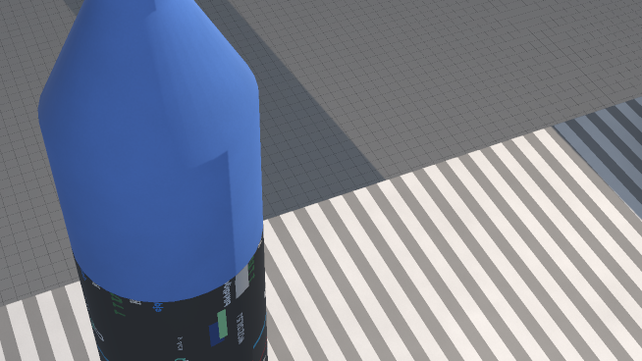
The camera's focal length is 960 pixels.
[request] Measure how far the bottle located at [160, 183] and the point at [30, 122] are from each other.
[reply] 145.8 cm
[request] What depth would a depth sensor at the camera report for the point at [257, 296]?
[reply] 45.2 cm
[request] What distance is the point at [471, 75] from the camera at?
[reply] 184.8 cm
[request] need distance the point at [153, 142] to the point at [257, 296]
[reply] 12.9 cm
[request] Can you tell how much farther the camera is from the point at [30, 122] than from the point at [85, 195]?
[reply] 136.4 cm
[request] How far off is the bottle located at [160, 183] from whoever took this picture?
[reply] 35.6 cm
